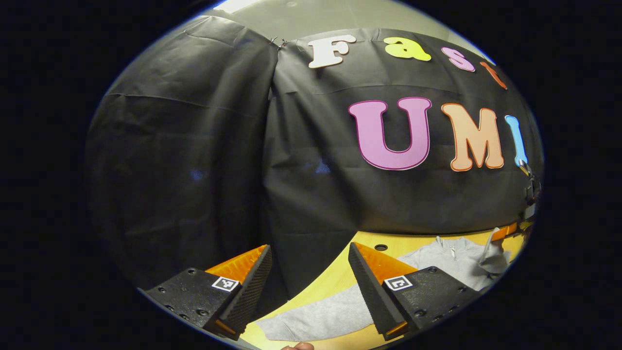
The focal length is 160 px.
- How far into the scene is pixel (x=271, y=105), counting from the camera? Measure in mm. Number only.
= 658
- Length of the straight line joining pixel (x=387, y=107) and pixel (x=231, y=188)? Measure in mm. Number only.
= 674
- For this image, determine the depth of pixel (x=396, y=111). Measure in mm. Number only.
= 491
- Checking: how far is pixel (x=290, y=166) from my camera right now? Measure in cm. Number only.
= 67
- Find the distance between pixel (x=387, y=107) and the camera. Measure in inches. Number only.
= 20
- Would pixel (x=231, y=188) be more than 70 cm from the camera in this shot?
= No.
